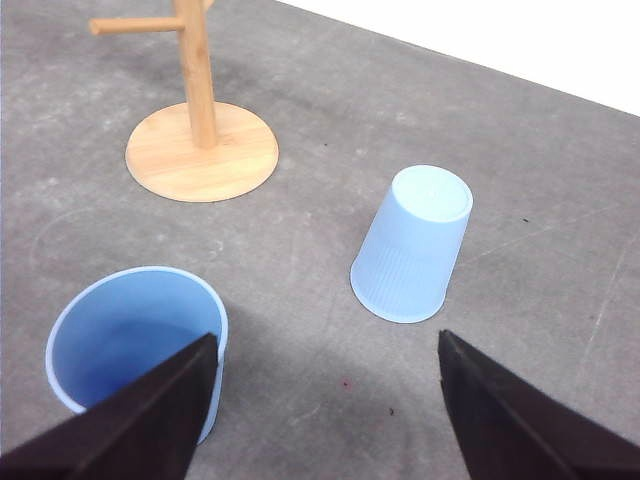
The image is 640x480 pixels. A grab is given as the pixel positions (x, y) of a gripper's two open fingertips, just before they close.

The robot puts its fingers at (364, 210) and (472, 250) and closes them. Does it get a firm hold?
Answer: Yes

